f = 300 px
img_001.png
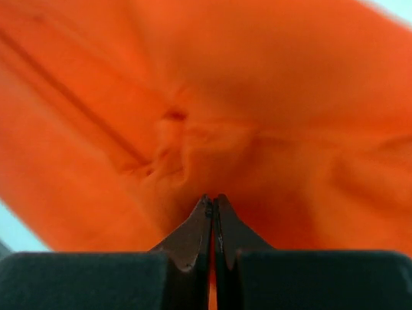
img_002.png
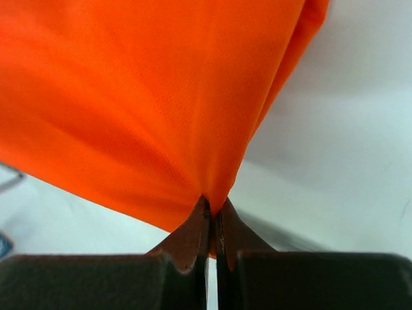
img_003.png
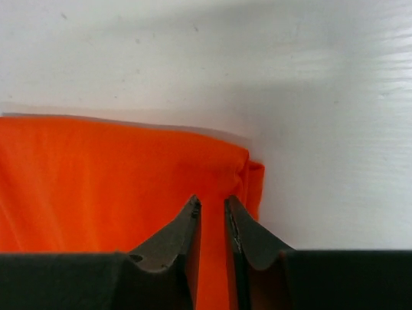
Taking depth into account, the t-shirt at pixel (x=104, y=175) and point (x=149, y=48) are 9.2cm apart.
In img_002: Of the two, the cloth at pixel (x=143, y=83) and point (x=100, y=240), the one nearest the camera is the cloth at pixel (x=143, y=83).
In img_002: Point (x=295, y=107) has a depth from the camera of 17.5cm.
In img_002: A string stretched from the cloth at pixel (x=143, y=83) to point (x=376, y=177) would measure 15.2cm.
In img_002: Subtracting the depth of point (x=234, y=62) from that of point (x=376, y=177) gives 3.2cm.
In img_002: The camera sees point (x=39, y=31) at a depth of 20.7cm.
